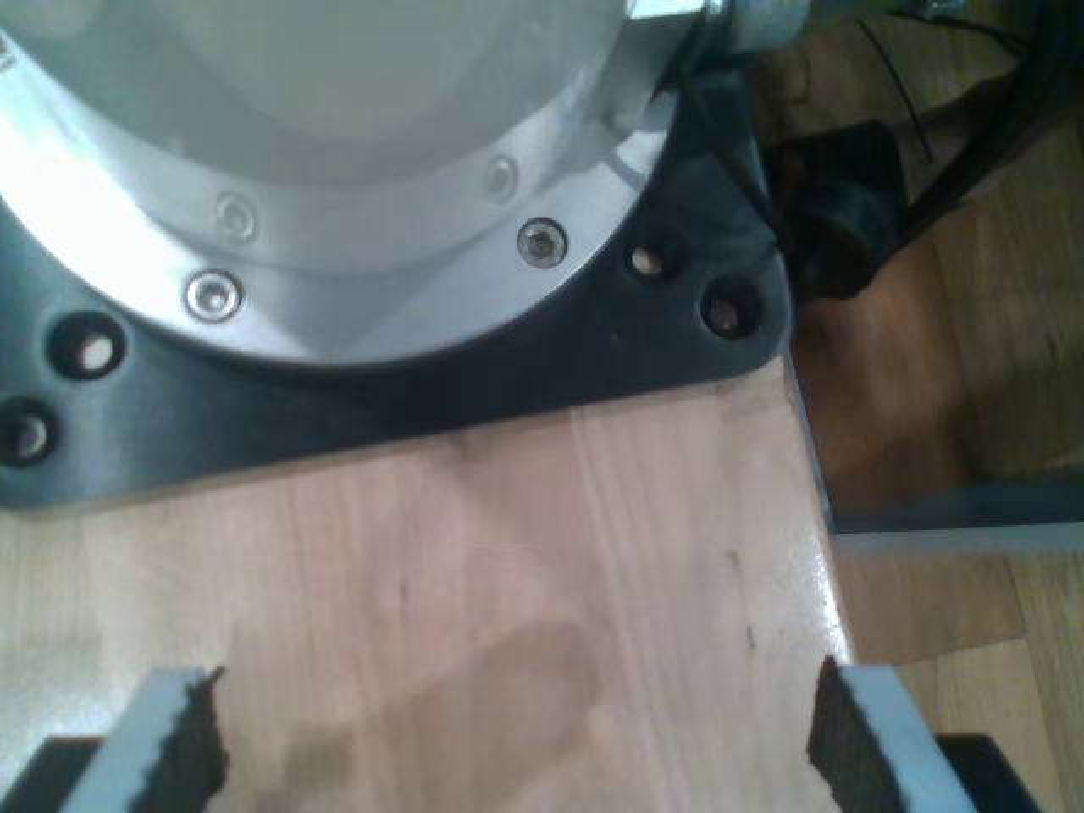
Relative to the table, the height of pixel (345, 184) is 0.043 m.
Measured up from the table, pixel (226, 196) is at 0.033 m.
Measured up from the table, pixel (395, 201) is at 0.035 m.
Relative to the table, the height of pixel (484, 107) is 0.053 m.
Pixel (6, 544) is 0.000 m above the table.
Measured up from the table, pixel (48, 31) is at 0.062 m.
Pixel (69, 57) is 0.058 m above the table.
